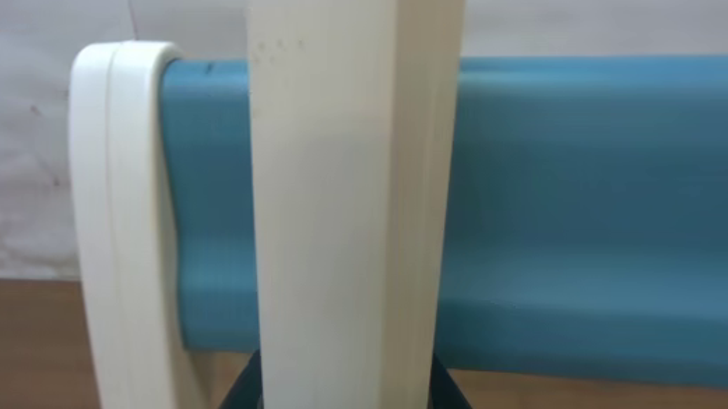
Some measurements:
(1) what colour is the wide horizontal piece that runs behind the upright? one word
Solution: blue
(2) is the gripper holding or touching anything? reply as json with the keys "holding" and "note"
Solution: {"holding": "unclear", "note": "a pale upright piece is right in front of the black parts at the bottom edge, but contact can't be confirmed"}
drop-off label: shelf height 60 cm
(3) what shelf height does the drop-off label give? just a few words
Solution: 60 cm
(4) Checking: how far is the point at x=222, y=292 from my camera right now?
Solution: 101 mm
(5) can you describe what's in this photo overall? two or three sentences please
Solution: a pale, off-white upright piece fills the middle of the view, very close to the camera. behind it a smooth blue horizontal panel or bar runs off to the right, with a rounded white end piece on the left. the background is a whitish surface up top and a brown one below, and bits of something black show at the bottom edge.
